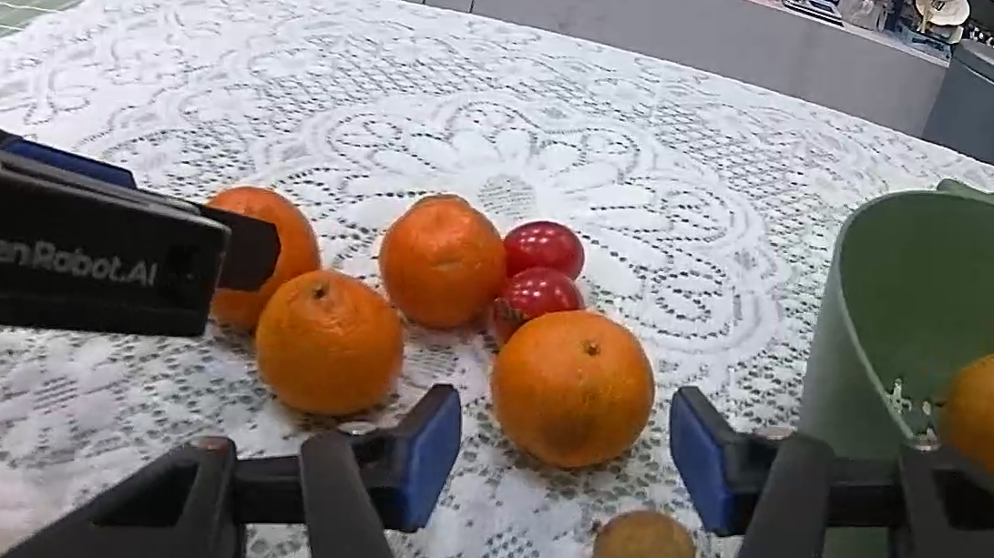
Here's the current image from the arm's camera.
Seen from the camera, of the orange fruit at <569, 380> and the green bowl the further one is the green bowl.
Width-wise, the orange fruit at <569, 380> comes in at 0.045 m.
